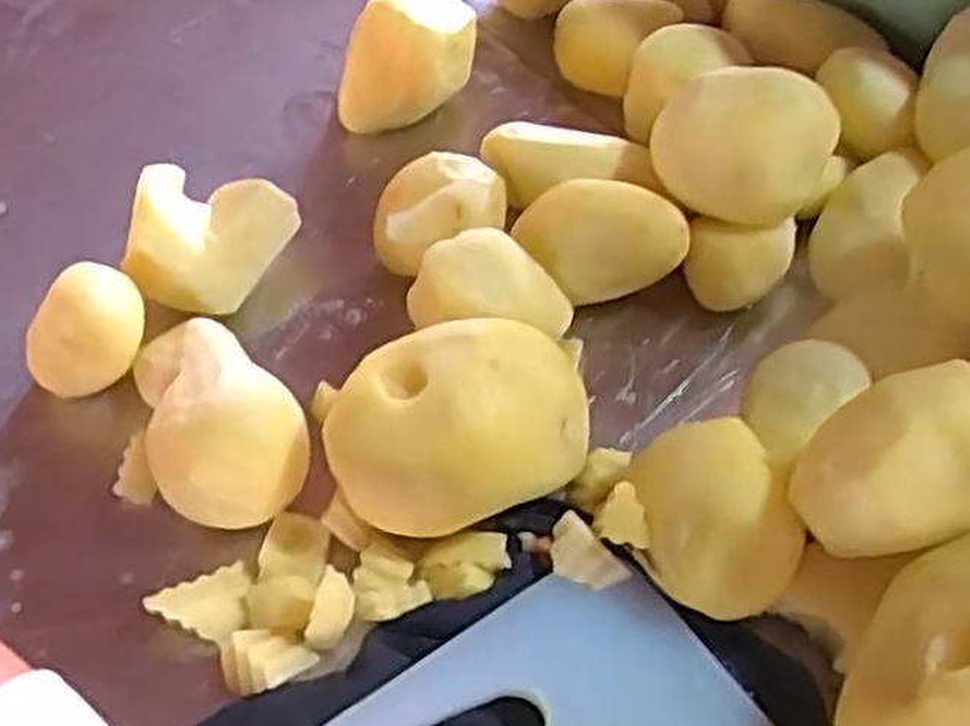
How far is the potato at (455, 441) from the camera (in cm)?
40.4
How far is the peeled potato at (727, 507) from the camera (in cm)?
37.4
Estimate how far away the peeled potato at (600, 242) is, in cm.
47.4
